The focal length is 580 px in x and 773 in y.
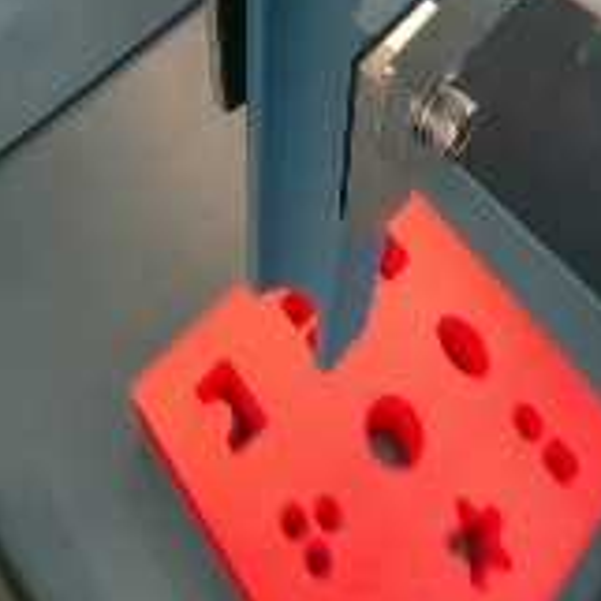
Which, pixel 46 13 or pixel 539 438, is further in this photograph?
pixel 46 13

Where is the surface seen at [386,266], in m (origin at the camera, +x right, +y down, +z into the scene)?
(0.064, -0.019, 0.439)

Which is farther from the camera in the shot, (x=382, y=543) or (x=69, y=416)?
(x=69, y=416)

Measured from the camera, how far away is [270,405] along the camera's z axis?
366mm

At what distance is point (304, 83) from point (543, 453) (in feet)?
0.969

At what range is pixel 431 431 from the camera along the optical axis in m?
0.370

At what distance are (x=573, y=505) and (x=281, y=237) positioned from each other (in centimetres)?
27.0

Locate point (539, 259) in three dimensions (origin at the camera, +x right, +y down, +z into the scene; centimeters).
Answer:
(19.7, -2.6, 48.6)

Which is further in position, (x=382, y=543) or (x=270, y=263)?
(x=382, y=543)

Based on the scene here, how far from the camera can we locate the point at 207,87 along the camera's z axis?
52.0 cm

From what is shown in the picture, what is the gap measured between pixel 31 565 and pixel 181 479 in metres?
0.109

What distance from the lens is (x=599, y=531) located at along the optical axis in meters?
0.410

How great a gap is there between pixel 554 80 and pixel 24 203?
1.375 ft

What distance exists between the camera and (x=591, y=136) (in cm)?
43.1

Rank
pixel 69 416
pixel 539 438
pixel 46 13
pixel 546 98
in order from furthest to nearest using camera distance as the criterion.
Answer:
1. pixel 46 13
2. pixel 546 98
3. pixel 69 416
4. pixel 539 438

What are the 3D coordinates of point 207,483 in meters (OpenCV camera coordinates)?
(-0.055, 0.080, 0.345)

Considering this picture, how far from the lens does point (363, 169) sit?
11.9cm

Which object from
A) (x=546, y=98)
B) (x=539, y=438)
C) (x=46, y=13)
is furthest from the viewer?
(x=46, y=13)

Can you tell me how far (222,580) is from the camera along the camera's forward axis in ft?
1.228

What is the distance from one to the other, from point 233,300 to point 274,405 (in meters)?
0.061

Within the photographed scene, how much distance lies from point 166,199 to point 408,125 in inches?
15.16

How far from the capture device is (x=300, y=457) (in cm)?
35.6

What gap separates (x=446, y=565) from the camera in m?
0.342
